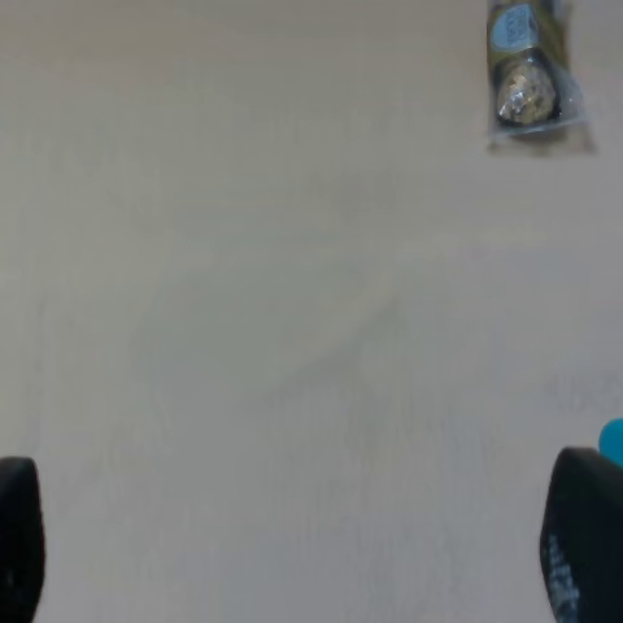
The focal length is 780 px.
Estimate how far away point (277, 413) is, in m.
0.371
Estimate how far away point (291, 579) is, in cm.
33.3
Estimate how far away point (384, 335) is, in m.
0.394
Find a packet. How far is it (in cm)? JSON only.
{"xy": [535, 94], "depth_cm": 45.8}
